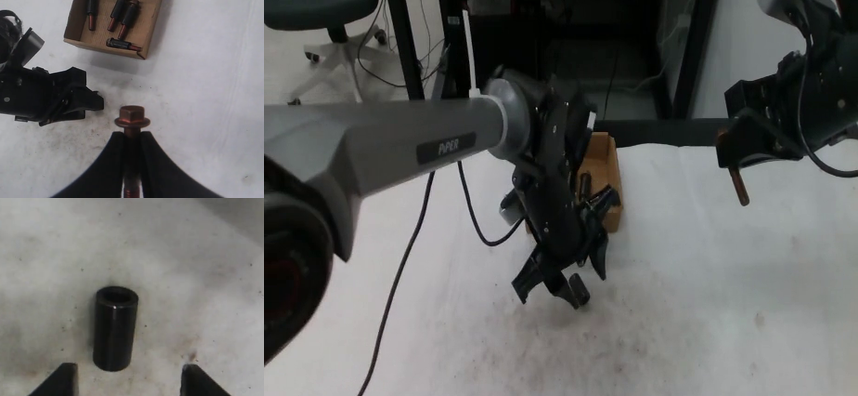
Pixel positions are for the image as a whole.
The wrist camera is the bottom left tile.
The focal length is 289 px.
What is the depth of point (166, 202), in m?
0.118
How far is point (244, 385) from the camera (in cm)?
20.5
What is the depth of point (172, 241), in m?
0.128
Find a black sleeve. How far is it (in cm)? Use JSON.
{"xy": [115, 328], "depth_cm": 11.9}
